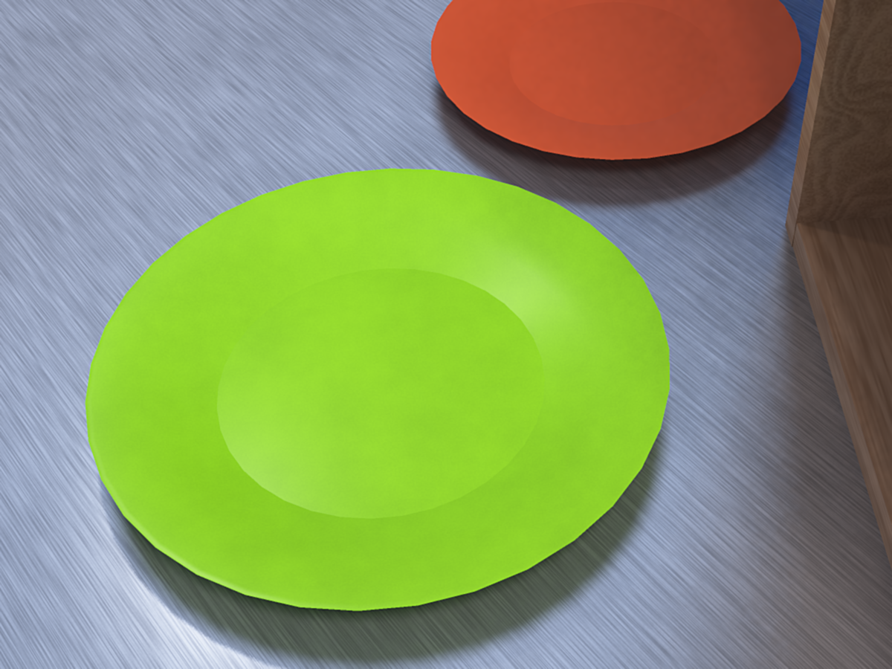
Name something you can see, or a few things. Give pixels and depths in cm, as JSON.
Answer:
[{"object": "plate", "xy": [377, 389], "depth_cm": 60.3}]

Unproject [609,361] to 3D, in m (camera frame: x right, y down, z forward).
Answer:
(0.073, 0.012, 0.594)

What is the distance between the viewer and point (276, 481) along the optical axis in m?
0.57

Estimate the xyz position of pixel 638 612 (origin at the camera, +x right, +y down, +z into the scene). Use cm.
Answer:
(7.5, 10.8, 52.3)

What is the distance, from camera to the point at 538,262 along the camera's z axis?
2.103 ft

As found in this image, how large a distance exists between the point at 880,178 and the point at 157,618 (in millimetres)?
378

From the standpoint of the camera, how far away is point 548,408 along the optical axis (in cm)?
58.9

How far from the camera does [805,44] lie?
2.517 feet

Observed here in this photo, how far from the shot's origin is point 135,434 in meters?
0.58

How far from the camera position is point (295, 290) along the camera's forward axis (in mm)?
649

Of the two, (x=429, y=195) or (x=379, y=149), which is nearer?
(x=429, y=195)

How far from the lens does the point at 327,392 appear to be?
604 mm

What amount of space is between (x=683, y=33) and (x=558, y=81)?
0.08m

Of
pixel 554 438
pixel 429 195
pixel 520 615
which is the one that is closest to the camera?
pixel 520 615

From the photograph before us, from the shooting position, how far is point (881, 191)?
2.072 feet

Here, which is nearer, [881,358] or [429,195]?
[881,358]

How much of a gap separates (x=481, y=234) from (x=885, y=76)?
199 millimetres

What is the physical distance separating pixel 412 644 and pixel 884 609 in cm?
18.3
